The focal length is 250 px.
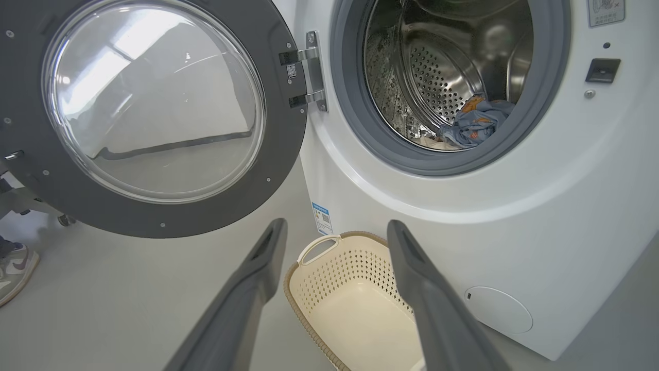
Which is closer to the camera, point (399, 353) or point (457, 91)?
point (399, 353)

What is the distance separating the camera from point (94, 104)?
306 millimetres

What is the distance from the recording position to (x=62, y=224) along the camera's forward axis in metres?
1.032

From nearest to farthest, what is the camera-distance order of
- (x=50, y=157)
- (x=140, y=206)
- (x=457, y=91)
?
(x=50, y=157) < (x=140, y=206) < (x=457, y=91)

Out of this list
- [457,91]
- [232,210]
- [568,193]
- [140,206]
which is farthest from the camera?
[457,91]

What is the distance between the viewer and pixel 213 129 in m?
0.397

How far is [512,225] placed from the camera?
0.326 m

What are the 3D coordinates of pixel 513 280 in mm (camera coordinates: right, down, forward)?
(268, 139, 360)

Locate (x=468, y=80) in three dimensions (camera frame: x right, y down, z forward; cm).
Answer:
(32.6, -24.6, 58.5)

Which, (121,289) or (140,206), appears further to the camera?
(121,289)

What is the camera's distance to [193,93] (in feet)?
1.178

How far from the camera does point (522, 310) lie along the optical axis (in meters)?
0.372

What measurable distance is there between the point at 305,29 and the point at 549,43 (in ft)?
1.138

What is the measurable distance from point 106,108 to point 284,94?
0.824ft

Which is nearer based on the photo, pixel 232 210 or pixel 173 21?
pixel 173 21

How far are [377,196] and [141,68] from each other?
0.416 m

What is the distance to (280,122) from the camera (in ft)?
1.489

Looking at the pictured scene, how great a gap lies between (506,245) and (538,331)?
0.513 ft

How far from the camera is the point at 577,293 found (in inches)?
11.93

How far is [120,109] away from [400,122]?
522 mm

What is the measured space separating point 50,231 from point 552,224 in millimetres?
1604

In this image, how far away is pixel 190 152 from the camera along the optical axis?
1.285 ft

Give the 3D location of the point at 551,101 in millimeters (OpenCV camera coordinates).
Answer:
(232, -87, 255)
